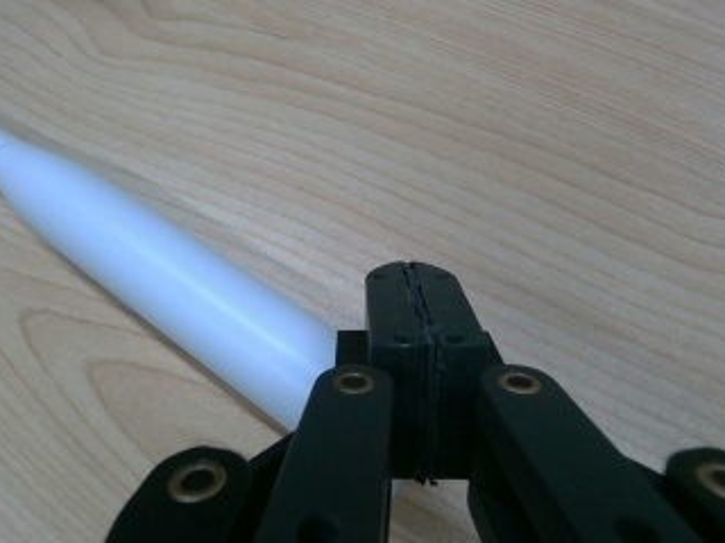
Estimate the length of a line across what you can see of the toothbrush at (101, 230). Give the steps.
Physical size ≈ 2.5 cm
Edge pixels: (77, 263), (129, 194)
Apparent size = sqrt((129 - 77)^2 + (263 - 194)^2) = 86 px
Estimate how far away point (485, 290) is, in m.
0.14
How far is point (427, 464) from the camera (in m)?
0.08
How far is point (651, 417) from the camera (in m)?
0.12
